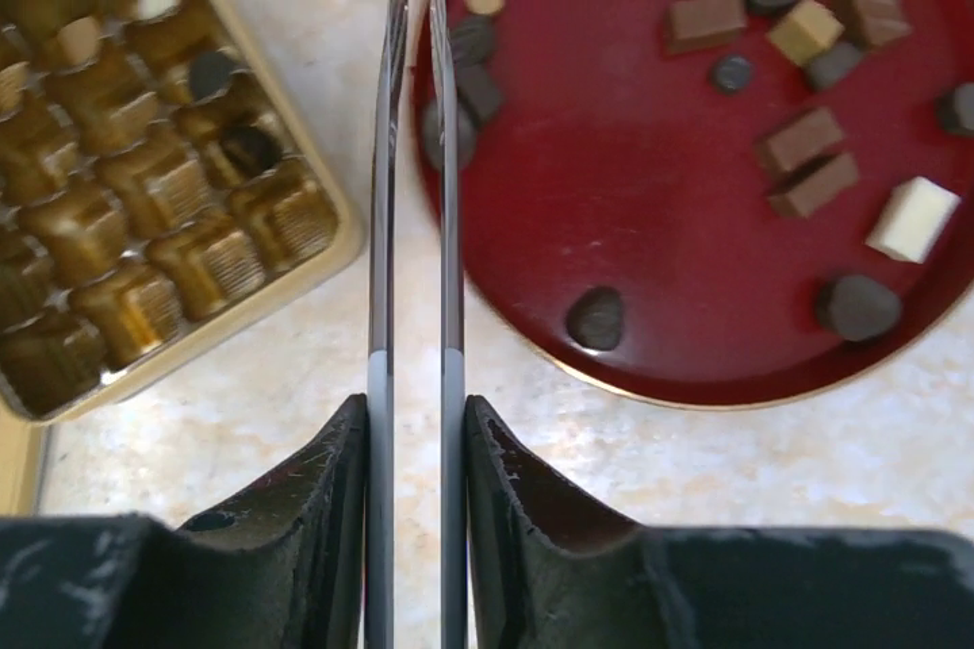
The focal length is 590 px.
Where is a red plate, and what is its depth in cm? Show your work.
Location: (616, 183)
Edge pixels: (735, 43), (735, 406)
Size in pixels = 406 − 43 = 363 px
Physical size ≈ 18.4 cm
Depth = focal length × physical size / size in pixels = 590 × 18.4 / 363 = 29.9 cm
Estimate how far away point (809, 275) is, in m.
0.301
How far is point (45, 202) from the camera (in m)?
0.265
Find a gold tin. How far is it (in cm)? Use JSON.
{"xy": [7, 129], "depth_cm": 26.7}
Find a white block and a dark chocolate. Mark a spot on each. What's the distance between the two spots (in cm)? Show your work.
White block: at (923, 203), depth ≈ 28.1 cm
Dark chocolate: at (859, 304), depth ≈ 28.2 cm
Difference in the image plane ≈ 5.8 cm
Depth difference = 28.2 − 28.1 = 0.1 cm
Distance = √(difference in the image plane² + depth difference²) = √(5.8² + 0.1²) = 5.8 cm
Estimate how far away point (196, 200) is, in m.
0.298
